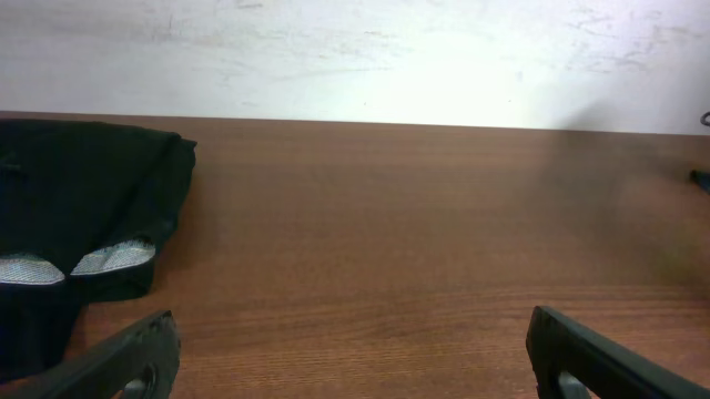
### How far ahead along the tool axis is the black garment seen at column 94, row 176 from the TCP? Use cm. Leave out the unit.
22.2

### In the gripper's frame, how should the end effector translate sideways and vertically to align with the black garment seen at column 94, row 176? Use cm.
23.1 left; 4.8 down

